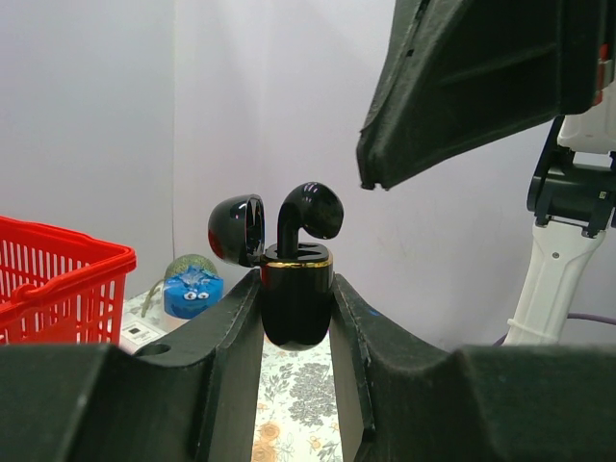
- What's the camera depth reading for the point at 489,16?
A: 7.6 cm B: 12.2 cm
- B
- Please report the distance between the lens and the point at 87,289.
A: 169.7 cm B: 21.0 cm C: 84.5 cm D: 42.1 cm
- D
- What's the camera-distance offset of the point at 345,259 beyond the point at 530,188?
A: 41.3 cm B: 28.6 cm C: 19.8 cm
- A
- Tell me the distance between the camera and the point at 110,18.
A: 72.8 cm B: 17.6 cm C: 35.8 cm D: 8.7 cm
- A
- Given 7 cm, is the point at 591,89 nearer the camera than that?
A: Yes B: No
- B
- Measure the point at 489,16 to the point at 591,89, straight line.
A: 2.2 cm B: 3.1 cm C: 4.5 cm D: 6.4 cm
- C
- Estimate the camera's range to the point at 561,326.
A: 21.8 cm B: 42.2 cm
- B
